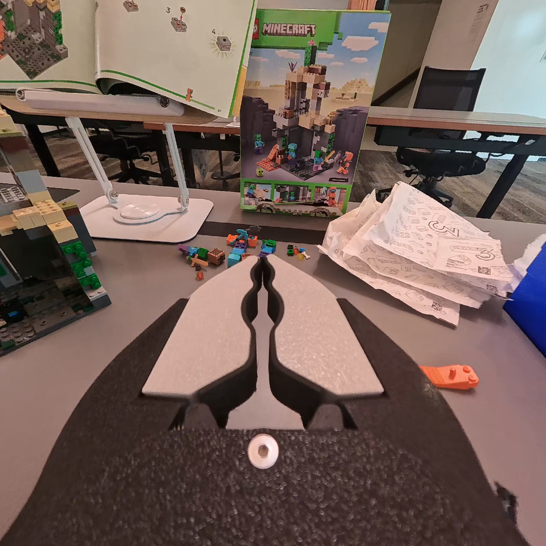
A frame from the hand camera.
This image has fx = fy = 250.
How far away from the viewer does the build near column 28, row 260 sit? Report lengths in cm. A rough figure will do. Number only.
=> 27
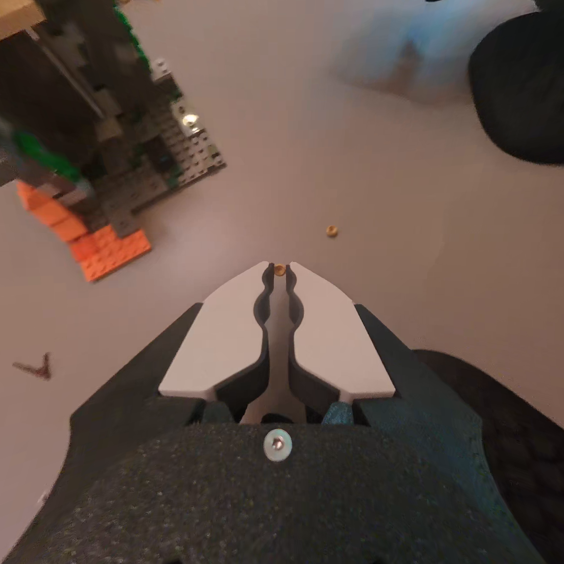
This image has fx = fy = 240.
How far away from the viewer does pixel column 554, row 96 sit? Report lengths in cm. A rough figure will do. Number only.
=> 17
